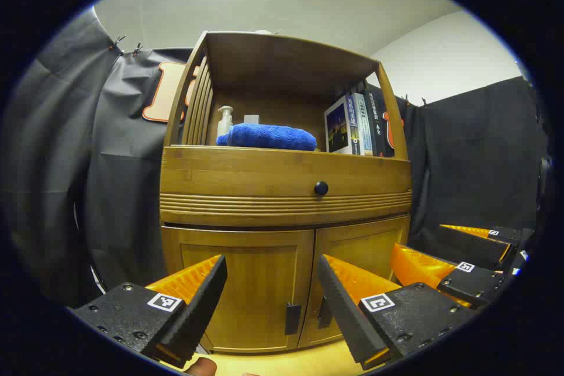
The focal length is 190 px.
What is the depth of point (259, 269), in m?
0.293
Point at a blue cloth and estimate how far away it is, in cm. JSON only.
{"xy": [249, 135], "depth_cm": 34.1}
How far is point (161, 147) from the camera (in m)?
0.597
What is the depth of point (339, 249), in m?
0.326
